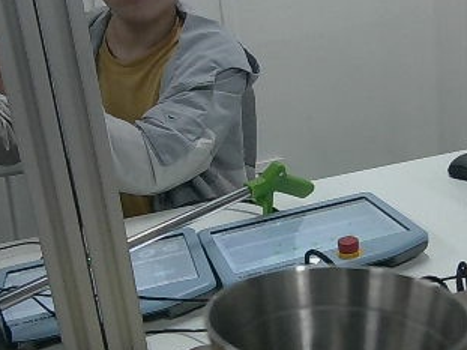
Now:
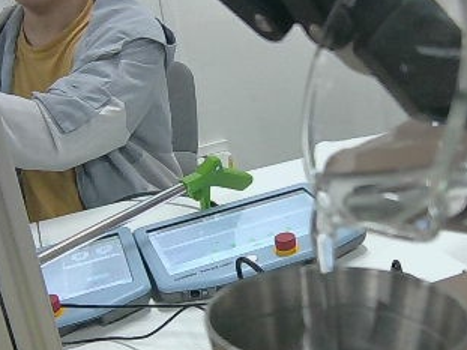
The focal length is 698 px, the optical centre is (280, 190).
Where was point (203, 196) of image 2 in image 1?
[266, 201]
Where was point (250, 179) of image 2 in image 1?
[311, 187]
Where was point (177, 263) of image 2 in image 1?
[241, 263]
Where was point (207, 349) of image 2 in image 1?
hidden
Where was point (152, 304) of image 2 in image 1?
hidden
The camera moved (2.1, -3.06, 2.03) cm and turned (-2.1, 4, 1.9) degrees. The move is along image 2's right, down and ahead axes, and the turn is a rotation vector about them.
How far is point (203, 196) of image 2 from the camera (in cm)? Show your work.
Match in image 1: (266, 201)
Lens distortion: small
Without the rotation = (266, 201) rotated by (2.1, -4, -1.9) degrees = (217, 177)
Shift in y = 177 - 196 = -19 px
Pixels from centre = 177 - 190 = -13 px
Depth = (focal length * move down - pixels from centre * move ahead) / shift = (698 * (-3.06) - (-13) * 2.03) / (-19) = (-2135.88 - (-26.39)) / (-19) = -2109.49 / (-19) = 111.0 cm
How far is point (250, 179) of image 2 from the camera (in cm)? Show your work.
Match in image 1: (311, 187)
Lens distortion: small
Without the rotation = (311, 187) rotated by (2.1, -4, -1.9) degrees = (262, 161)
Shift in y = 161 - 179 = -18 px
Pixels from centre = 161 - 190 = -29 px
Depth = (focal length * move down - pixels from centre * move ahead) / shift = (698 * (-3.06) - (-29) * 2.03) / (-18) = (-2135.88 - (-58.87)) / (-18) = -2077.01 / (-18) = 115.4 cm
